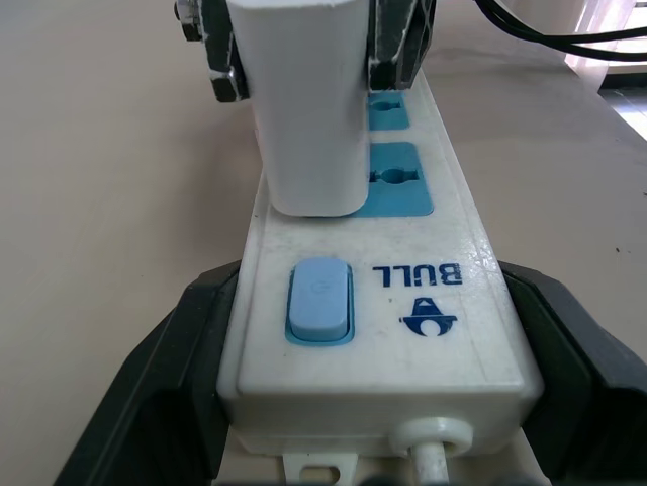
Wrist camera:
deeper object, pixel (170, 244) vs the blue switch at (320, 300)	pixel (170, 244)
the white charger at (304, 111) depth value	7.4 centimeters
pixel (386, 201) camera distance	9.9 centimeters
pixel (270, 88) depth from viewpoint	7.1 centimeters
